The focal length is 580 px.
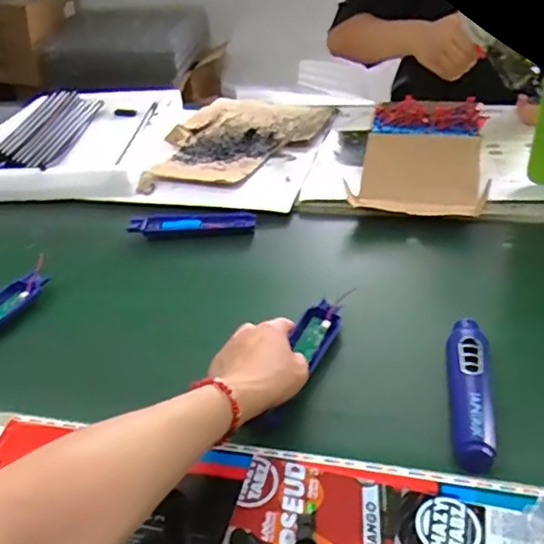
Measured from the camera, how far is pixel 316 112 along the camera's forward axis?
1085 mm

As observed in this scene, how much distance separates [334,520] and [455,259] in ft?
1.38

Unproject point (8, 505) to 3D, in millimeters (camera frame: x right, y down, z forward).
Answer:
(-130, 115, 285)

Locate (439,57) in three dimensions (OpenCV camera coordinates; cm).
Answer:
(27.7, -35.6, 95.6)

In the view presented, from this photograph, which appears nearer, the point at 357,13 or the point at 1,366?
the point at 1,366

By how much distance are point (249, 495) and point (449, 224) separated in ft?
1.57

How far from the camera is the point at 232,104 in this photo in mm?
1155

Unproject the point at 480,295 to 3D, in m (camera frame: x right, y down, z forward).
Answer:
(0.251, 0.028, 0.692)

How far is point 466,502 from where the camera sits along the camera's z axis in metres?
0.42

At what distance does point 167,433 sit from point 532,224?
59.4cm

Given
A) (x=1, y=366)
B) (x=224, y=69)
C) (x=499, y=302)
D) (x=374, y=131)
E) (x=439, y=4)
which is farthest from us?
(x=224, y=69)

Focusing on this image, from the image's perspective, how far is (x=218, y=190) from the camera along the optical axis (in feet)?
2.84

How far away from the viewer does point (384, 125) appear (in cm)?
89.3

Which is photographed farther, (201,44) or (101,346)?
(201,44)

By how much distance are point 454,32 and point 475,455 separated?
0.74 metres

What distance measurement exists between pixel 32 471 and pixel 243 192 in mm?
603

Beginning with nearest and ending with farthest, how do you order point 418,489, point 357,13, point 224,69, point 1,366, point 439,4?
point 418,489, point 1,366, point 439,4, point 357,13, point 224,69

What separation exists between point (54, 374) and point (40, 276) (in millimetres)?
124

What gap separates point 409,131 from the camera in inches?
34.53

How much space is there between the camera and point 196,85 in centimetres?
246.7

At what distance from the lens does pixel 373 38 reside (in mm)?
1106

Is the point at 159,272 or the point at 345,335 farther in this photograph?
the point at 159,272

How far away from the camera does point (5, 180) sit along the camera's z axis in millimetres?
870
